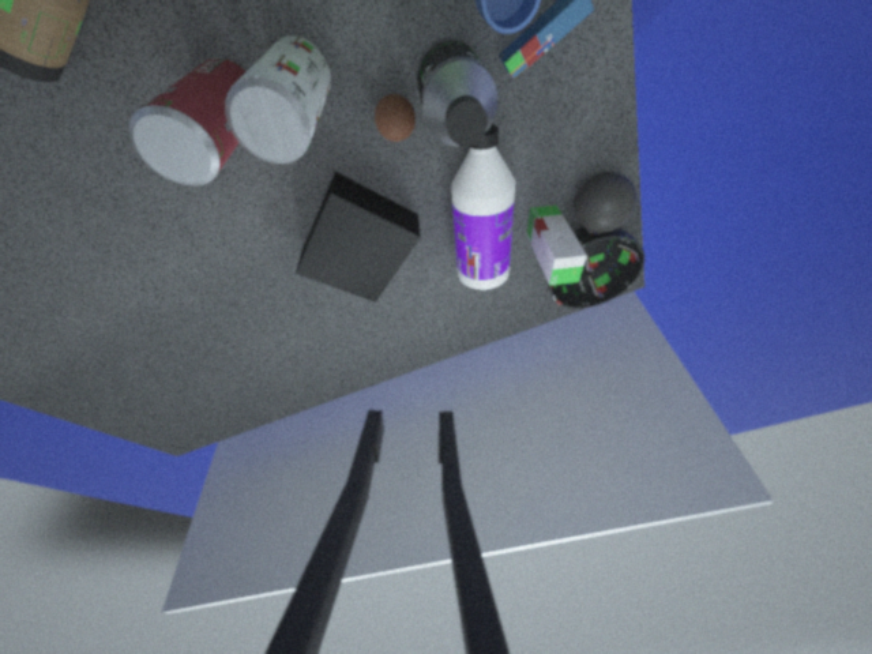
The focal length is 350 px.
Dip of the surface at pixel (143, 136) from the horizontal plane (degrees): 0°
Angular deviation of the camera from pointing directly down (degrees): 49°
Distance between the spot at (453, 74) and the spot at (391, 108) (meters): 0.085m
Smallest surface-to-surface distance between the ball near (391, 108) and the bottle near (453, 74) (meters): 0.010m
